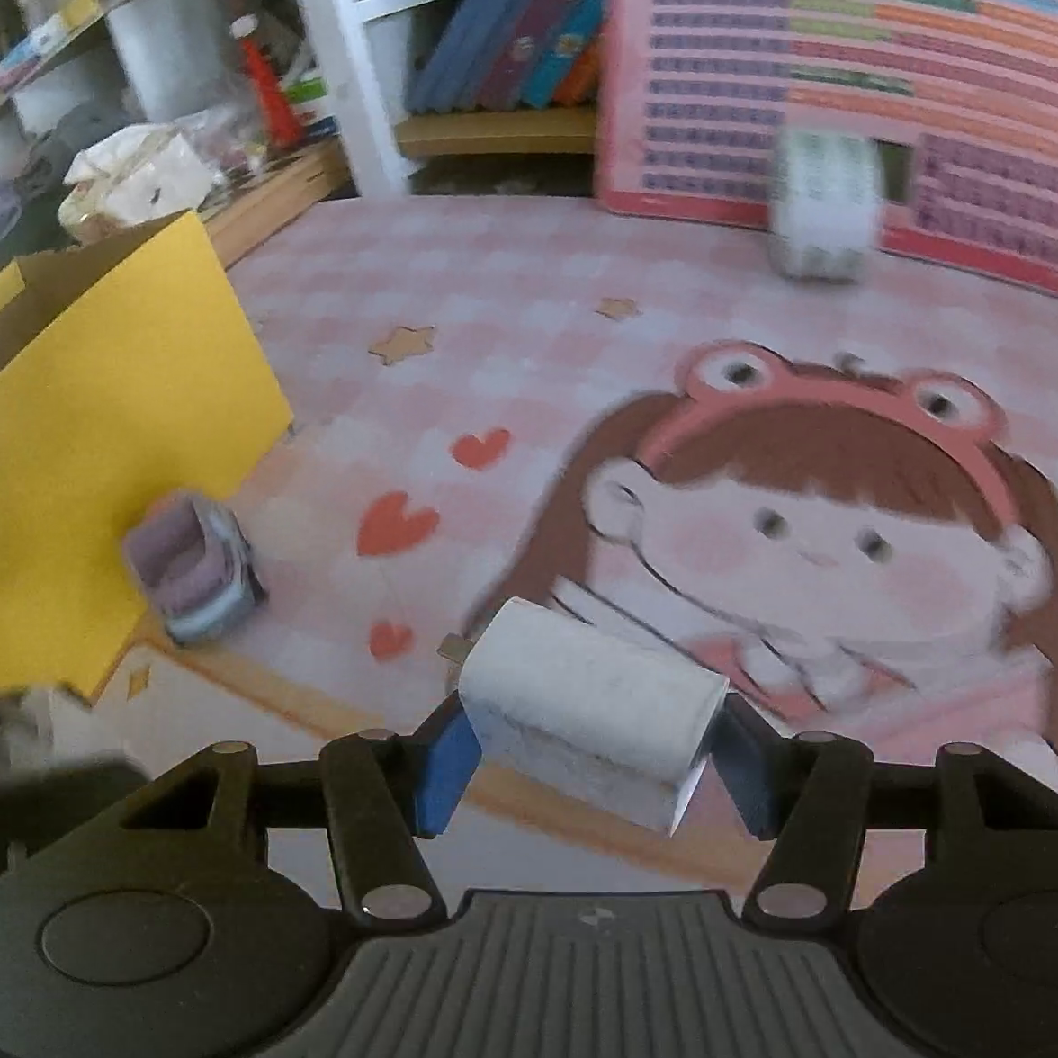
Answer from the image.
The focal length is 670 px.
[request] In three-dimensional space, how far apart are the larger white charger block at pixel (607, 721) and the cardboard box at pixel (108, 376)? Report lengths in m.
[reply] 0.223 meters
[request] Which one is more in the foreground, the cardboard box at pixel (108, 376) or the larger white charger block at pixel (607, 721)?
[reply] the larger white charger block
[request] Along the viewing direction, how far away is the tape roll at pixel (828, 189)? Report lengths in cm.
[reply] 26.5 centimeters
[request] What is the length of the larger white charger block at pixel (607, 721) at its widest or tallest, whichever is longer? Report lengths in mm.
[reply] 47 millimeters
